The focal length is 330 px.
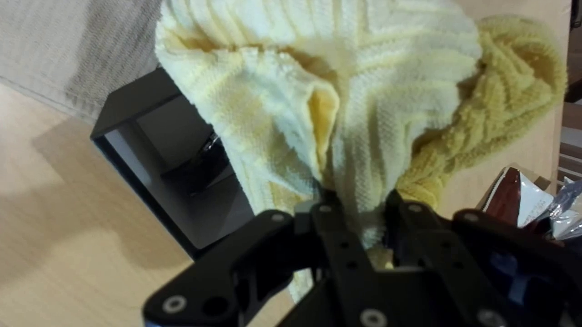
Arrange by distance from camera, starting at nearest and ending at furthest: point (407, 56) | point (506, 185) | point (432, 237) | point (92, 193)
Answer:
point (432, 237) → point (407, 56) → point (92, 193) → point (506, 185)

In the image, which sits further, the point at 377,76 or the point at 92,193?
the point at 92,193

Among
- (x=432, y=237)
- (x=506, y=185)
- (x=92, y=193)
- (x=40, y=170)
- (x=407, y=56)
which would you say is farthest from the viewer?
(x=506, y=185)

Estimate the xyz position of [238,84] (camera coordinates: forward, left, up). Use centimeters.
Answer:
(13.4, 2.2, 3.2)

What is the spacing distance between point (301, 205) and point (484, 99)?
8.3cm

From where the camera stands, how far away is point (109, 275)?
349mm

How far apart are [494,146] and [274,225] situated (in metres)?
0.099

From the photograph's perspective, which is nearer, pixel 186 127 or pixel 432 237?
pixel 432 237

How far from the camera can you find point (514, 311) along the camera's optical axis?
0.071m

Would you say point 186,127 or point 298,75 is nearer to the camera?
point 298,75

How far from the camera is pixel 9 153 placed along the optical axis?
273 mm

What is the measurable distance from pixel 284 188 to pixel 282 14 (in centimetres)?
7.2

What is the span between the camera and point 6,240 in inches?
11.82

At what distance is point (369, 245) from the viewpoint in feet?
0.457

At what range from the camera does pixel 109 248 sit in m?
0.336

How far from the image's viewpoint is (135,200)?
0.325 meters

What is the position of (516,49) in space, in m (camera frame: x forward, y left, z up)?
(0.133, -0.089, 0.046)

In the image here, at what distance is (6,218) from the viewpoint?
0.292 meters

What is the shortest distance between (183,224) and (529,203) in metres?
0.481

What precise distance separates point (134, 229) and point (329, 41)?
0.967 feet

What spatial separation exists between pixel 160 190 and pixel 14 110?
139 mm

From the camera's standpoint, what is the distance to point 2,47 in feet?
0.792

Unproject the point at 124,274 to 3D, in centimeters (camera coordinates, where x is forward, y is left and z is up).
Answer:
(35.4, 17.9, -11.6)
